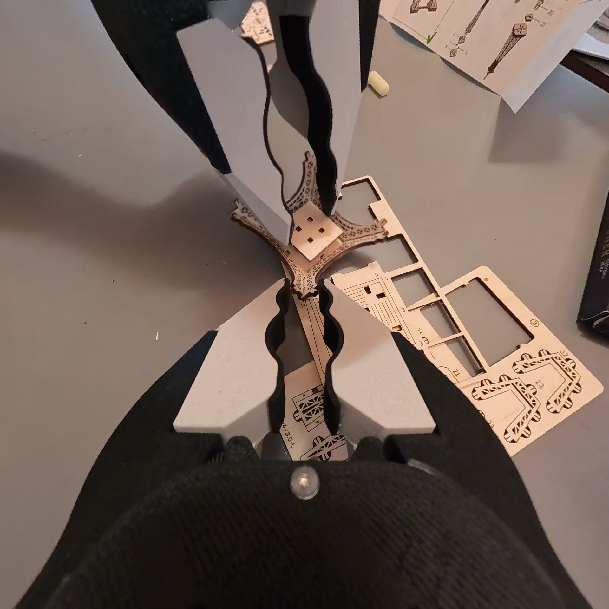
> What's the difference between how far the small cream peg at (379, 84) is and how far the laser-cut parts sheet at (461, 329) is from the camera? Use cm.
Around 8.9 centimetres
> Looking at this photo, what's the depth of the printed instruction sheet at (494, 39)? Use cm.
Around 22.7 centimetres
> How far is the dark box at (596, 263) from me, looking through this camera? Use cm.
Around 16.4 centimetres
> From the viewpoint of this shot, is the point at (252, 395) under 10 centimetres away? Answer yes or no.
Yes
